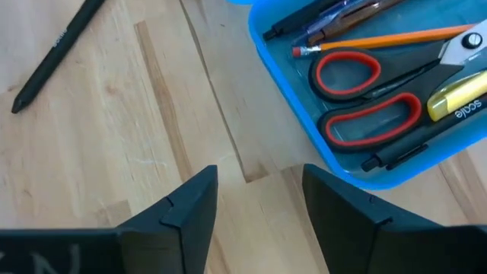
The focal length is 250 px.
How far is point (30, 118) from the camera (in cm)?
20.0
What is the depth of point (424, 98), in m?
0.159
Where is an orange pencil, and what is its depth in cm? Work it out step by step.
Pixel: (377, 38)
Edges: (293, 52), (465, 30)
Apparent size = sqrt((465 - 293)**2 + (52 - 30)**2) = 173 px
Actual size ~ 11.5 cm
Depth = focal length * actual size / apparent size = 250 * 11.5 / 173 = 16.6 cm
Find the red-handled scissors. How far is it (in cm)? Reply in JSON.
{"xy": [373, 94], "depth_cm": 16.5}
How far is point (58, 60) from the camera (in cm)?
20.2
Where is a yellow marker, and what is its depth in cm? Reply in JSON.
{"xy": [456, 97], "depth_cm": 14.8}
